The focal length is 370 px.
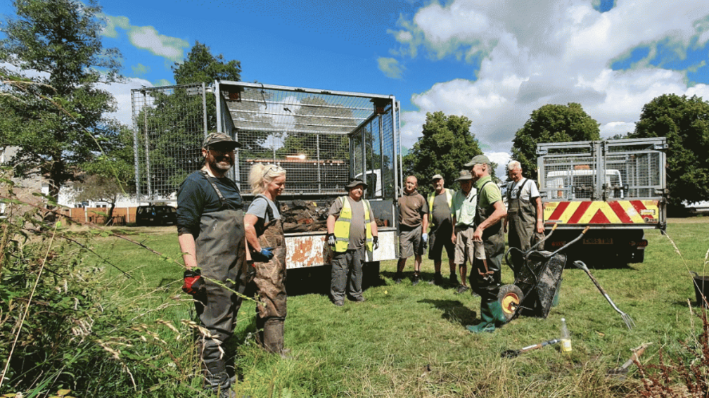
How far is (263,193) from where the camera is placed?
3.34 meters

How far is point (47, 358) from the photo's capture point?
153cm

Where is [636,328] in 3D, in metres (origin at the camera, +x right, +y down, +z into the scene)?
(2.70, 1.24, 3.53)

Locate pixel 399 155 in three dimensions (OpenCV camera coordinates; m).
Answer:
(0.67, -0.65, 5.46)

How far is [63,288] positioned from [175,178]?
3602 mm

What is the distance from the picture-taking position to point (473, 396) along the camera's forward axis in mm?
2297

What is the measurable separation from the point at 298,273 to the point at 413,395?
4479 mm

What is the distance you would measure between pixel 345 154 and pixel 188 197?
5.52 metres

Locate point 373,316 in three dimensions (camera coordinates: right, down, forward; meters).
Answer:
(0.23, 1.38, 4.31)

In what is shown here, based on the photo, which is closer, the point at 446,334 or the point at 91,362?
the point at 91,362

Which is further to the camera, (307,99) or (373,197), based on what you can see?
(373,197)

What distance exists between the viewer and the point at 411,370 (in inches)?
109

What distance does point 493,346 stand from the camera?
320 cm

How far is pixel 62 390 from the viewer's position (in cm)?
128

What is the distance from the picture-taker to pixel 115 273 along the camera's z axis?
3.29 m

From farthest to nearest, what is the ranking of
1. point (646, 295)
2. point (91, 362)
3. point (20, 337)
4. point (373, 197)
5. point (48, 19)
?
point (48, 19) > point (373, 197) > point (646, 295) > point (91, 362) > point (20, 337)

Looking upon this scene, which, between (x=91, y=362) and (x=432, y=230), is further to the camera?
(x=432, y=230)

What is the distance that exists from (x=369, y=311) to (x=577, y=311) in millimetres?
2400

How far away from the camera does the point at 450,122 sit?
3344cm

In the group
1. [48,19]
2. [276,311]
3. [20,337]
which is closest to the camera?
[20,337]

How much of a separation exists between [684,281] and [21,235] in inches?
301

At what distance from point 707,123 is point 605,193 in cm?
2775

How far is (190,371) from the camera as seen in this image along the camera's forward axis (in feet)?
7.08
